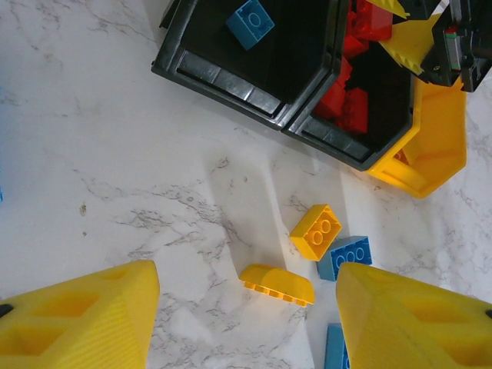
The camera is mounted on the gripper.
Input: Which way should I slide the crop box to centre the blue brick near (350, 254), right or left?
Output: right
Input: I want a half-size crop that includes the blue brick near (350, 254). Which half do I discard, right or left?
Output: left
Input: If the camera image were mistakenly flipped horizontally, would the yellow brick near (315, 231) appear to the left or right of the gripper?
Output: left
